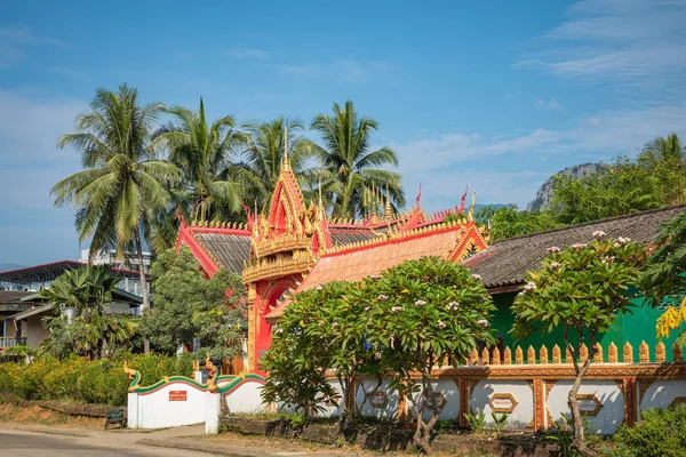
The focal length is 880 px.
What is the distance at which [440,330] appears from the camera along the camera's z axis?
1439 centimetres

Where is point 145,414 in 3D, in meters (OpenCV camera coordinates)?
(-5.24, 4.93, 23.30)

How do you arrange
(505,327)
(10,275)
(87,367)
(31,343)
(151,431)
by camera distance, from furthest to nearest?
1. (10,275)
2. (31,343)
3. (87,367)
4. (151,431)
5. (505,327)

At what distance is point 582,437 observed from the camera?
40.6 feet

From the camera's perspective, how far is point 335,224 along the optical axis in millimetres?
30422

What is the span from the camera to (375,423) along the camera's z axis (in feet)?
58.9

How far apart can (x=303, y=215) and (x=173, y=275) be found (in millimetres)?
7658

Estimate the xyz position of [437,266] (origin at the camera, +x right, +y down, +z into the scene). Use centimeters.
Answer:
(161, 65, 1498)

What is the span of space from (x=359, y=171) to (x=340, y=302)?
104 feet

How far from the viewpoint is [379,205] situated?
4353 cm

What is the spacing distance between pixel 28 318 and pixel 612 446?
36.3m

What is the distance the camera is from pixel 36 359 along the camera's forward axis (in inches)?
1314

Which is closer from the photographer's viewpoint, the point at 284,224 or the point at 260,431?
the point at 260,431

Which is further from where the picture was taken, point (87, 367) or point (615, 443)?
point (87, 367)

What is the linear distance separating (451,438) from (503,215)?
2414 cm

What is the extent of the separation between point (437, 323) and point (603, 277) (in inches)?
121

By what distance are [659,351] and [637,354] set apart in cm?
277

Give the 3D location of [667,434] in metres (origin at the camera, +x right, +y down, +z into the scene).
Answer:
(4.05, 2.58, 10.98)

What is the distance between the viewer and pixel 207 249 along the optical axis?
3469 cm

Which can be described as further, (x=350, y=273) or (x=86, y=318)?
(x=86, y=318)

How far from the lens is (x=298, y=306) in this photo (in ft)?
57.2

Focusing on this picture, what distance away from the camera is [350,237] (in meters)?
29.9

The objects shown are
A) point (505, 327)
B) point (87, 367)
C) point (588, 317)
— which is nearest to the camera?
point (588, 317)
